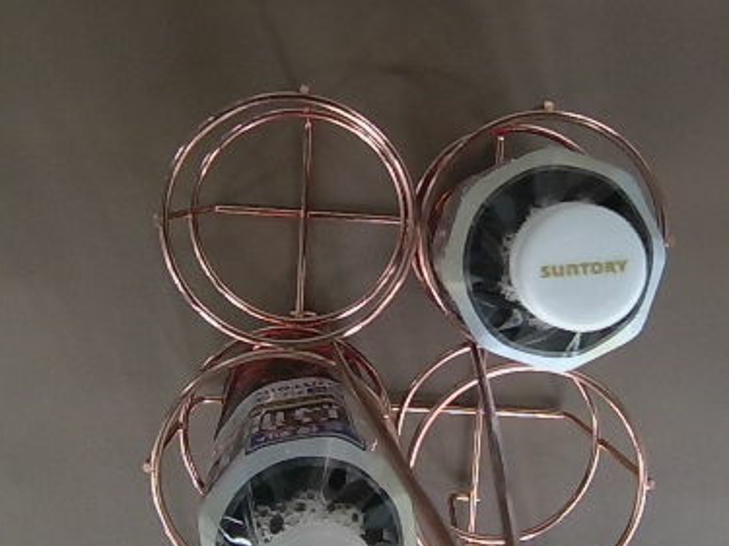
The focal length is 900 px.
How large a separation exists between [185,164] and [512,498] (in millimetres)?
222

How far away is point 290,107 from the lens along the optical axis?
1.369 feet

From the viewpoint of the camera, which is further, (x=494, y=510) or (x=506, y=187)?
(x=494, y=510)

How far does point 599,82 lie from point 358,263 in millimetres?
141

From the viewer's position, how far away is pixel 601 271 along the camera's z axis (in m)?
0.212

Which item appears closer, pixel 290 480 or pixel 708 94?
pixel 290 480

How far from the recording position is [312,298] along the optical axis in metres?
0.426

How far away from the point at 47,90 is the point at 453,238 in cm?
23.5

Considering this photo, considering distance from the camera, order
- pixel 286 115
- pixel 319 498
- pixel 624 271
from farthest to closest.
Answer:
pixel 286 115 > pixel 319 498 > pixel 624 271

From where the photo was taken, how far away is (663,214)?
423 mm

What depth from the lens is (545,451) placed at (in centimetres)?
43.5

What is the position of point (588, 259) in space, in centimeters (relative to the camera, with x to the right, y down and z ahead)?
(5.3, -0.3, 21.3)

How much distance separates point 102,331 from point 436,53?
0.201 m

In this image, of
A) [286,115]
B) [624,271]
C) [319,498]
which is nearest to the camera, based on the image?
[624,271]

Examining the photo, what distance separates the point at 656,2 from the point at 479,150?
0.108m

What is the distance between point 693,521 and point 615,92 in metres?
0.214

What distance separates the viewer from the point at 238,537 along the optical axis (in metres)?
0.250

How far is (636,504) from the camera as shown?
0.436 meters

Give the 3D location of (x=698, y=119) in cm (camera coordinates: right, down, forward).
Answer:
(15.8, -7.3, 42.2)

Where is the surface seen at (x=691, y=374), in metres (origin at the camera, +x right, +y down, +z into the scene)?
(0.159, 0.049, 0.433)

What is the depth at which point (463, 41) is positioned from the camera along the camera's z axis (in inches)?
16.42

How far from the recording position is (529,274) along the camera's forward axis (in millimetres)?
216

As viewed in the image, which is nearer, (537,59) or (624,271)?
(624,271)
